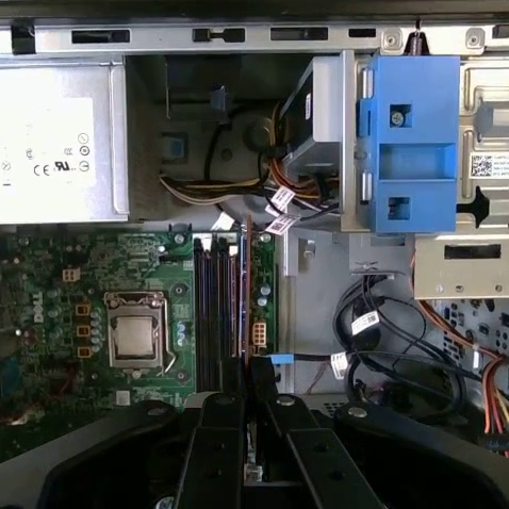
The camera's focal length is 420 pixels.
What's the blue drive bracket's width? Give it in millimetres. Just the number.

46

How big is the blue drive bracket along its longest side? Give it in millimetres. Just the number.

82

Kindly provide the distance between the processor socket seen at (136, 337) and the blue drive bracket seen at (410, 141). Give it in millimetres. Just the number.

256

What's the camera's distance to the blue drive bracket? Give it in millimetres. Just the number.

196

